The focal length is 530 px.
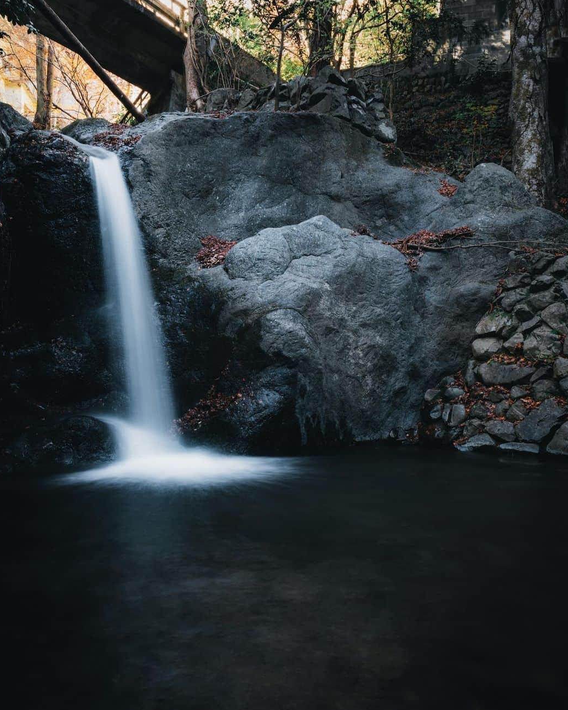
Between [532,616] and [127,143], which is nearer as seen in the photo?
[532,616]

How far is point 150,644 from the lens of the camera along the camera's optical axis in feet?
8.22

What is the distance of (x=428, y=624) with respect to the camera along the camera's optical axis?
267 cm

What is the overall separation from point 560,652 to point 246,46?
17353 millimetres

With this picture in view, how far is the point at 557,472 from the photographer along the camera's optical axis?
6072mm

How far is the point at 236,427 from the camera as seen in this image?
278 inches

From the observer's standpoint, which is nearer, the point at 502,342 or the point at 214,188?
the point at 502,342

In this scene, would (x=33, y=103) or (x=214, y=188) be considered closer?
(x=214, y=188)

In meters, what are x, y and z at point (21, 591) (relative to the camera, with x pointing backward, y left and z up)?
(-3.05, 1.52, -1.37)

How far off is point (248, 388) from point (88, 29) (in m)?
15.4

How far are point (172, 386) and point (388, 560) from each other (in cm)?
518

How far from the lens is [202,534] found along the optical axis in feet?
13.4

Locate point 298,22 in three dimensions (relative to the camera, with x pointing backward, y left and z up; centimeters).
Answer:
(-1567, -43, 978)

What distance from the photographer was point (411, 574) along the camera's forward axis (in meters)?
3.32

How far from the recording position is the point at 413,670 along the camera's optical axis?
2.27m

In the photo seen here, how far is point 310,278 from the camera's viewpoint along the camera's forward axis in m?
7.87

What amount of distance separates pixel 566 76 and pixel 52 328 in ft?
50.5

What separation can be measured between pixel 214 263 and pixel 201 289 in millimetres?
696

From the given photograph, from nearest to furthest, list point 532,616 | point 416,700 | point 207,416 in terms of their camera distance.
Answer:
point 416,700 < point 532,616 < point 207,416

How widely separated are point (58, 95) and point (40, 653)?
99.2ft

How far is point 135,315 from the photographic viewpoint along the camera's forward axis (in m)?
8.37

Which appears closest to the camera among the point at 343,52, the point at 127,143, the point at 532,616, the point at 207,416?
the point at 532,616

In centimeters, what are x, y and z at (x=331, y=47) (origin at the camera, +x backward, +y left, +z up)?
(-1540, -136, 887)
